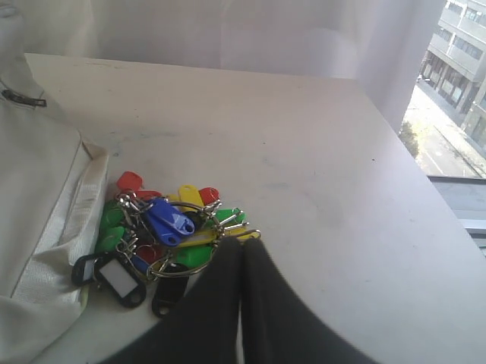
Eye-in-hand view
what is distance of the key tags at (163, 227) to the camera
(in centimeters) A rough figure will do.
33
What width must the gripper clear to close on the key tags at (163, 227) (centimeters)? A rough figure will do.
4
